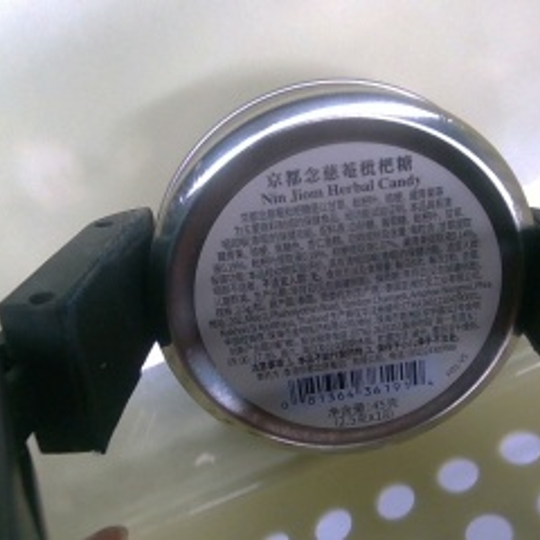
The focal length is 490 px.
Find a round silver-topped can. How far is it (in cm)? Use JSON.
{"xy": [345, 219], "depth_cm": 8.9}
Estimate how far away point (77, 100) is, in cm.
11.5
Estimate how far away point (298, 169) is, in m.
0.085
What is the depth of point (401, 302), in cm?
9.5
